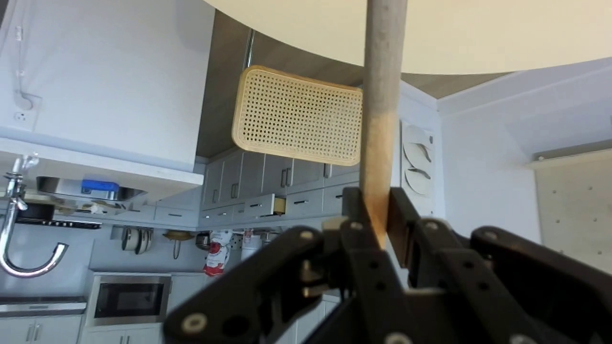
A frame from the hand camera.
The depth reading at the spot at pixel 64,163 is 3.6 feet.
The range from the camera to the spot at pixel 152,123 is 4.1 feet.
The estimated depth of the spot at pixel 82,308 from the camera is 11.3 feet.
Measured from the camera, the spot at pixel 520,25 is 2.0 feet away.
